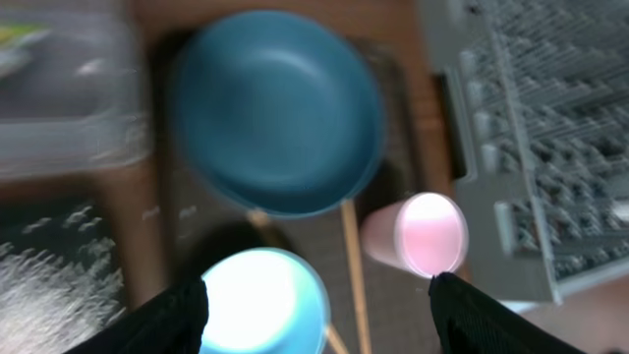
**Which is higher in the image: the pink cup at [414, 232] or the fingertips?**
The pink cup at [414, 232]

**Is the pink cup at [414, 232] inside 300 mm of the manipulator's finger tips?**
Yes

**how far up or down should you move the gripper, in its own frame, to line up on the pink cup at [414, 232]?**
Down: 112 mm

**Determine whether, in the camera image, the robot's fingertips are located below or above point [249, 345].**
Above

